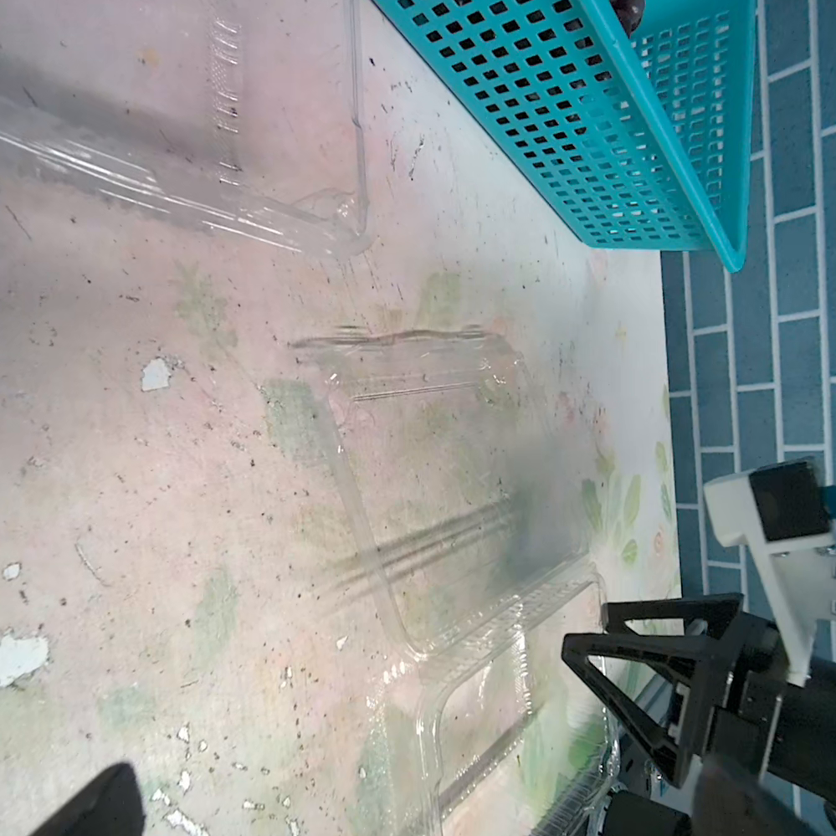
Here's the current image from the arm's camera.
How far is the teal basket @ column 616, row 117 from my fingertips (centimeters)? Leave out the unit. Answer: 30.4
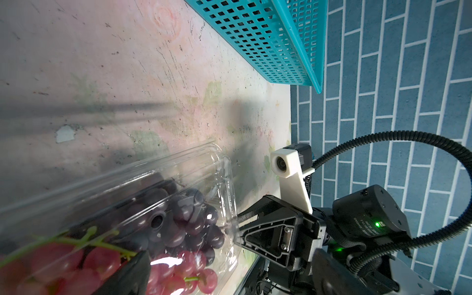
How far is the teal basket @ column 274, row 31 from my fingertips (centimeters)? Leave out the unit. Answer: 21.9
